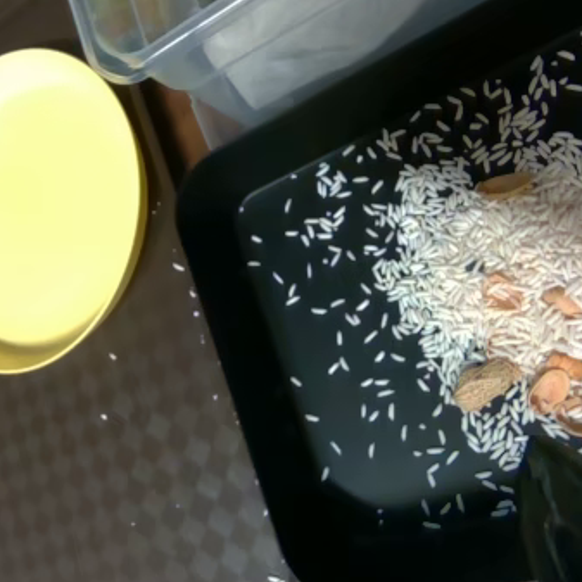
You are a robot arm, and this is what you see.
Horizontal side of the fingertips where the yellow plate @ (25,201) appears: left
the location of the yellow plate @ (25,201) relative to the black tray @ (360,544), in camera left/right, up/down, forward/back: 178 mm to the left, 159 mm up and 94 mm forward
